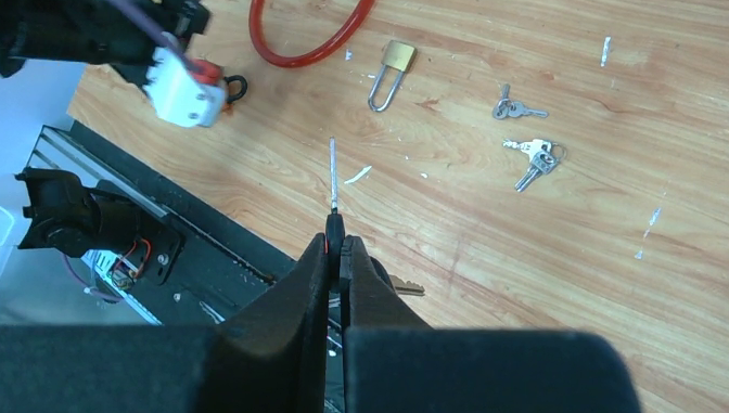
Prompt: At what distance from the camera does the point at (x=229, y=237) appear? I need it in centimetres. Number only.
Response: 55.6

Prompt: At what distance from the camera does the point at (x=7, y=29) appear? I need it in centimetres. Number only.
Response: 31.6

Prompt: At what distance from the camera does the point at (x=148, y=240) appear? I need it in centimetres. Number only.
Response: 59.8

